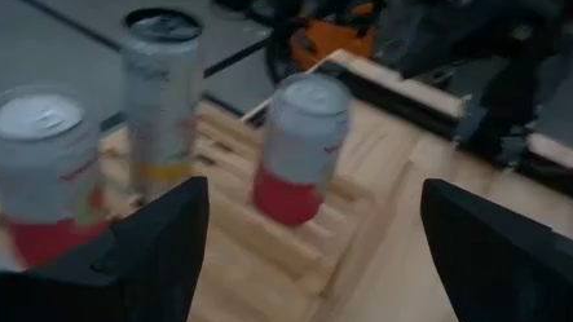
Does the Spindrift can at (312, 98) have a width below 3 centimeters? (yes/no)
no
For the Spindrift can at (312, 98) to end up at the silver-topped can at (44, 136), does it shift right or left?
left
